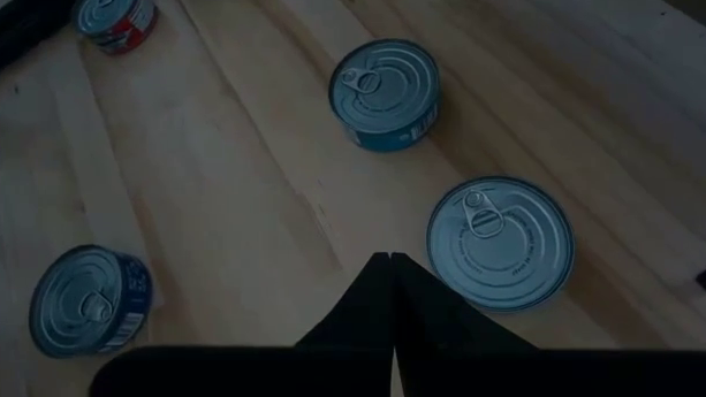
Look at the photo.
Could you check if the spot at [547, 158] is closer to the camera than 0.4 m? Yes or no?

Yes.

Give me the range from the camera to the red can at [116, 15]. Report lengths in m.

0.398

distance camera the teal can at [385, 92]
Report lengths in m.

0.285

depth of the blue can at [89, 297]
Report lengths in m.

0.283

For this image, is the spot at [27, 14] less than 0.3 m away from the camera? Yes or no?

No.

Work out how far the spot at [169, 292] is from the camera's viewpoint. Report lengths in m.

0.304

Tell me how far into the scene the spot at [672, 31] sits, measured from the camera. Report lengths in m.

0.280

